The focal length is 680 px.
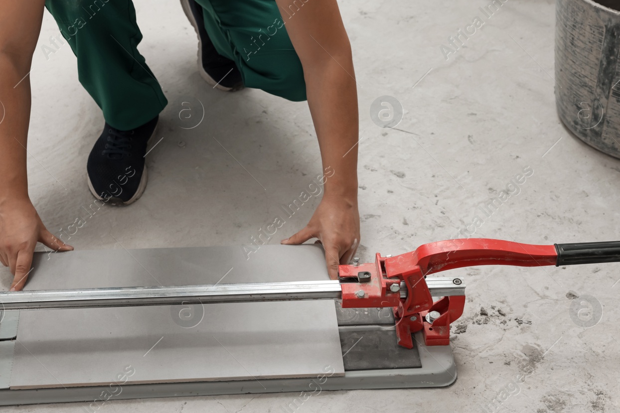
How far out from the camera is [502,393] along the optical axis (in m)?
1.39

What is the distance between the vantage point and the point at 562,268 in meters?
1.64

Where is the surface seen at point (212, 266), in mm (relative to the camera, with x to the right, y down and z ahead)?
(-215, 132, 1500)

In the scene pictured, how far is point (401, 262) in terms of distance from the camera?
4.19ft

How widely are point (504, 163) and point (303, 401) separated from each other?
92cm

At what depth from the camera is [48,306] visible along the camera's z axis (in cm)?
129

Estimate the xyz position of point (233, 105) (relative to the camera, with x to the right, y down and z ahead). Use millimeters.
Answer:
(-225, -298, 2019)

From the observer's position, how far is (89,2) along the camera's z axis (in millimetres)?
1471

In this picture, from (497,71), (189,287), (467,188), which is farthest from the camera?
(497,71)

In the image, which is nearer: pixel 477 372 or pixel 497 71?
pixel 477 372

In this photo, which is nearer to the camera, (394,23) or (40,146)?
(40,146)

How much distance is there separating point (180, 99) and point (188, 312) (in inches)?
32.7

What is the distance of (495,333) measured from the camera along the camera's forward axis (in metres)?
1.50

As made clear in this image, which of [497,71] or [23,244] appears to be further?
[497,71]

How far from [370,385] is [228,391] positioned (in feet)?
0.93

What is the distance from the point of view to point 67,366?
4.34 ft

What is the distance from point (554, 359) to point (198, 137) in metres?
1.09

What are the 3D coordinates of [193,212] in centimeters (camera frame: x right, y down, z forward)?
(-30, 2, 173)

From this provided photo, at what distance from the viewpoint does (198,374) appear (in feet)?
4.35

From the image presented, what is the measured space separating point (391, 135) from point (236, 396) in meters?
0.93

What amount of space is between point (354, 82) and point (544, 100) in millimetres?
876

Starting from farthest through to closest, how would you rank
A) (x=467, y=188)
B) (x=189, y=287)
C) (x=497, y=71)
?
(x=497, y=71)
(x=467, y=188)
(x=189, y=287)

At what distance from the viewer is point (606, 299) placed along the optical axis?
157cm
